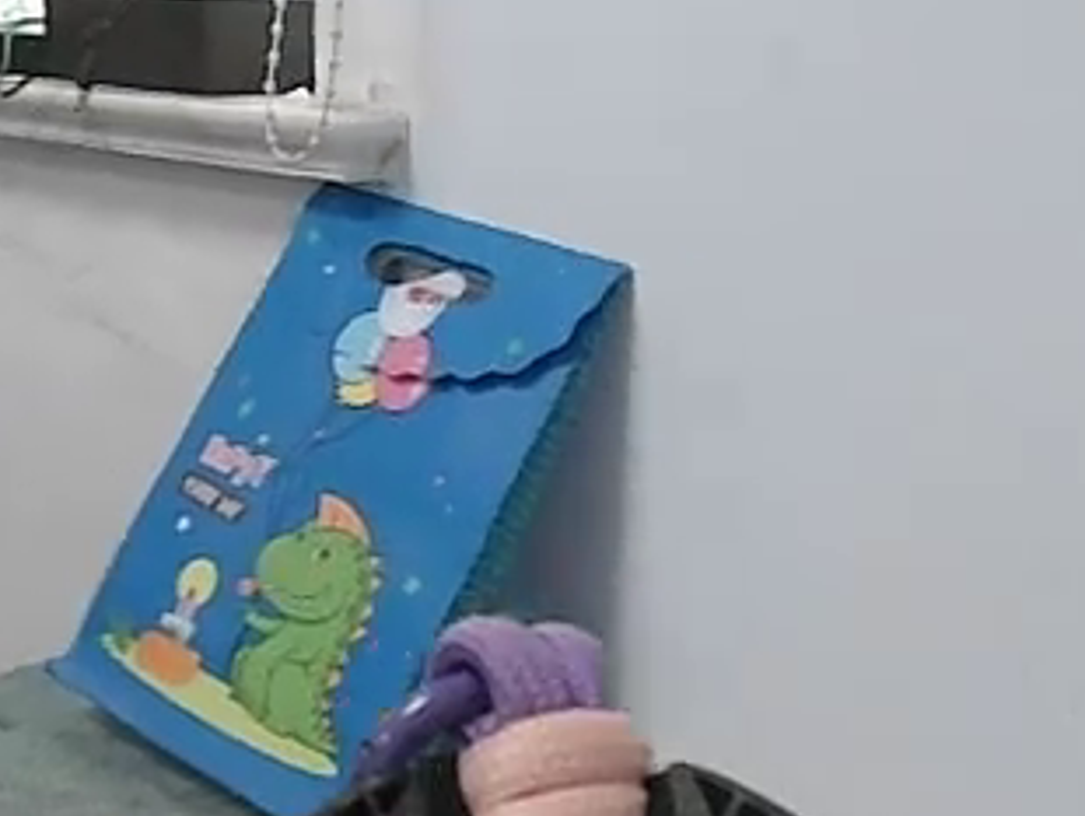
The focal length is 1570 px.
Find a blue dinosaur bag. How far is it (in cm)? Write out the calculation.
Position in the image: (337, 502)
Opposite edges: (194, 764), (492, 228)
Apparent size = sqrt((492 - 194)^2 + (764 - 228)^2) = 613 px
True size ≈ 26.2 cm
Distance from the camera = focal length * true size / apparent size = 1570 * 26.2 / 613 = 67.1 cm
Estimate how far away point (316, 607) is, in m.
0.664
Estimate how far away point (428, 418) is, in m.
0.672
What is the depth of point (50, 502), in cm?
99.3
